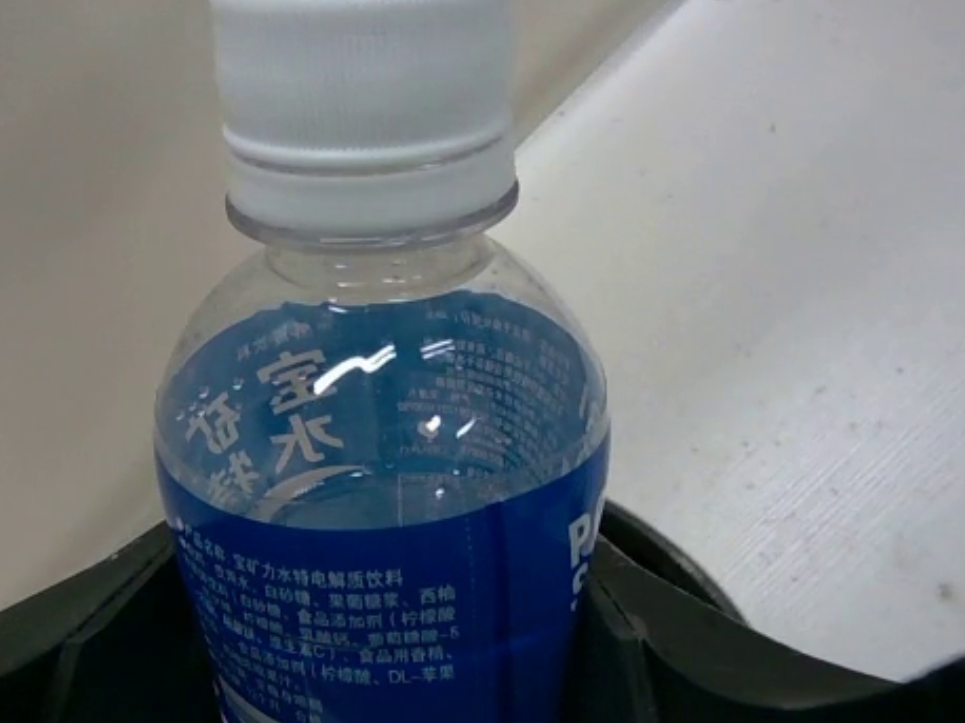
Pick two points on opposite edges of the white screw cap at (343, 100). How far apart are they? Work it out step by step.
Actual size ≈ 3.1 cm
Edges: (222, 110), (510, 87)
Apparent size = √((510 - 222)² + (110 - 87)²) = 289 px
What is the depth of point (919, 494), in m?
0.484
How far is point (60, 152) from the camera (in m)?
0.462
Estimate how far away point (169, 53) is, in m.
0.464
